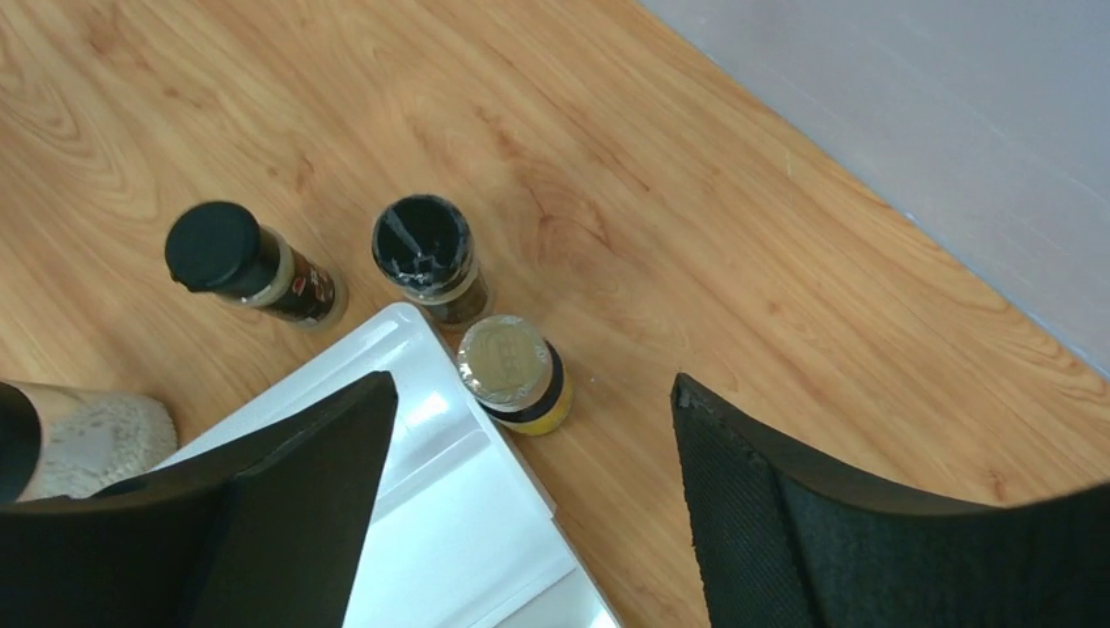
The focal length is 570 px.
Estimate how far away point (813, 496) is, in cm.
6.8
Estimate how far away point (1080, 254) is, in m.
0.268
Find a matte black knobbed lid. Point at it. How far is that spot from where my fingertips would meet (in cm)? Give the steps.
Where the fingertips would meet: at (527, 384), depth ≈ 14.9 cm
Matte black knobbed lid: at (422, 229), depth ≈ 23.3 cm
Forward = object depth − fingertip depth = 23.3 − 14.9 = 8.4 cm
Right of the fingertips ≈ -4.7 cm
Down from the fingertips ≈ -5.3 cm
Distance = √(forward² + right² + down²) = √(8.4² + (-4.7)² + (-5.3)²) = 11.0 cm
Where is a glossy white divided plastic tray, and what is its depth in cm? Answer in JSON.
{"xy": [467, 563], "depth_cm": 29.9}
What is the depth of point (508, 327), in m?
0.175
